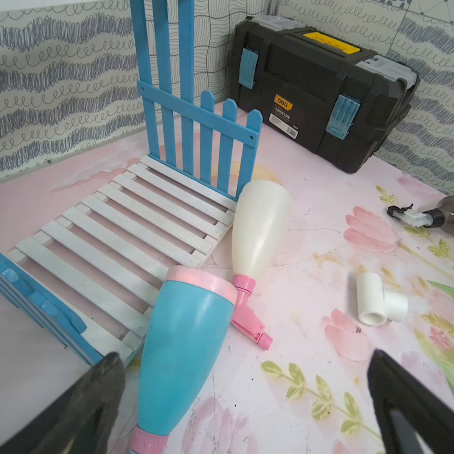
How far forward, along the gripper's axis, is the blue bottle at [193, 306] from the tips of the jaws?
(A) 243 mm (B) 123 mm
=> B
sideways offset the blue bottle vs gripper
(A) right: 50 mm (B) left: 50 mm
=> B
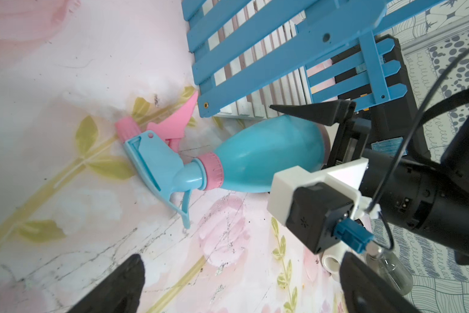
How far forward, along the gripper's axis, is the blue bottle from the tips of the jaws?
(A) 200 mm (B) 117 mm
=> B
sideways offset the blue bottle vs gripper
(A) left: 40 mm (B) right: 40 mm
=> B
